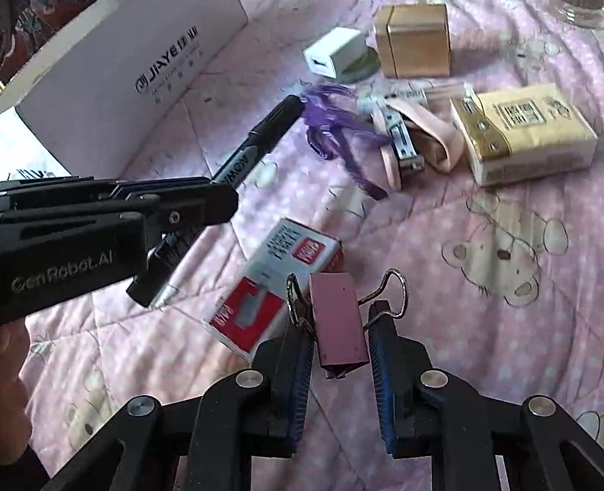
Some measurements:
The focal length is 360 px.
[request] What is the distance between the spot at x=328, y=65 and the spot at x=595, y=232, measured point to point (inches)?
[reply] 8.4
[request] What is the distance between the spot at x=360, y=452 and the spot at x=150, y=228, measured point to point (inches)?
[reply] 4.7
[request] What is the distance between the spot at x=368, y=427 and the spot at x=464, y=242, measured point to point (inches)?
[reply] 3.8
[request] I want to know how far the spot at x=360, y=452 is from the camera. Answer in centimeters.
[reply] 13.0
